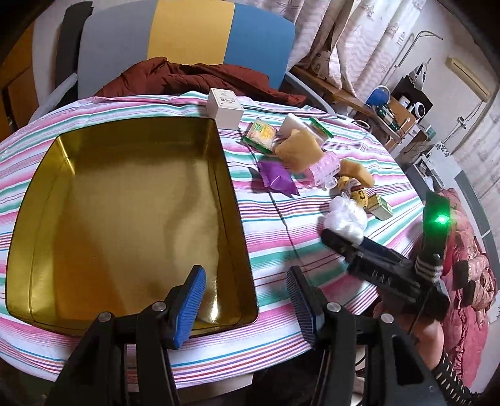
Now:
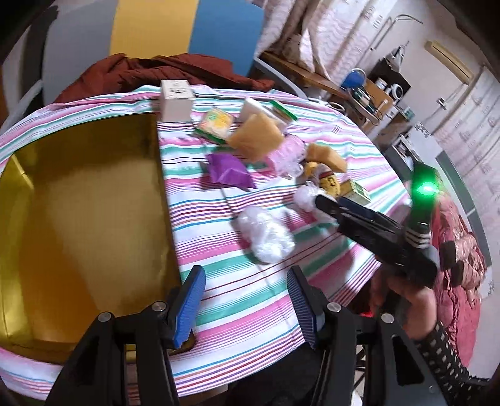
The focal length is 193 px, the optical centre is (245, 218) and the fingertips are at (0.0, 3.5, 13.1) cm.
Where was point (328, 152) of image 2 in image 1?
[358, 168]
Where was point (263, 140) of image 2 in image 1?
[306, 154]
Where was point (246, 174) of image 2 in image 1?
[291, 182]
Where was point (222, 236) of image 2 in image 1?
[271, 233]
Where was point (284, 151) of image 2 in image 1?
[323, 165]
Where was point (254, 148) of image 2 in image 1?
[298, 160]
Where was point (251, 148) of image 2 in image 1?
[295, 159]
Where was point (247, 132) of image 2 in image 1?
[292, 145]
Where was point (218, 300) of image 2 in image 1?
[258, 290]
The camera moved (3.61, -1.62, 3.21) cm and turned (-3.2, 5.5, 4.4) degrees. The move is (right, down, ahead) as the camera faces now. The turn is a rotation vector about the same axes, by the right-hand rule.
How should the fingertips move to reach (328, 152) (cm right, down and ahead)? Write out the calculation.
Match in image 1: (358, 168)
Lens distortion: too large to triangulate
Depth ≈ 29.5 cm
Right of the camera ≈ 14.1 cm
Down from the camera ≈ -11.4 cm
Offset = (right, down, depth) - fingertips = (14.1, -11.4, 29.5) - (0.0, 3.5, 13.1) = (14.1, -14.9, 16.4) cm
Between the fingers? no
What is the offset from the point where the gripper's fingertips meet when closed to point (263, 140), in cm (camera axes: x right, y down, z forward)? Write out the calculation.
Match in image 1: (306, 154)
Lens distortion: too large to triangulate
Depth ≈ 25.1 cm
Right of the camera ≈ 2.5 cm
Down from the camera ≈ -10.8 cm
Offset = (right, down, depth) - fingertips = (2.5, -10.8, 25.1) - (0.0, 3.5, 13.1) = (2.5, -14.3, 12.0) cm
Between the fingers? no
